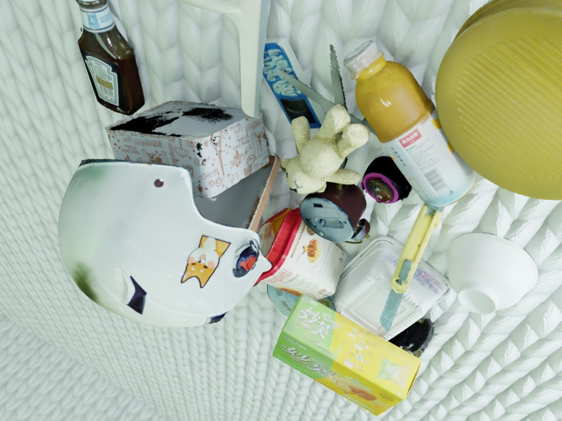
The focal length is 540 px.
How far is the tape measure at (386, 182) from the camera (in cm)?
66.1
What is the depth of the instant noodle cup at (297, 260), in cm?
83.1
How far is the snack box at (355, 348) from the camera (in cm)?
85.4
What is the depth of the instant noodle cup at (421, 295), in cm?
80.8
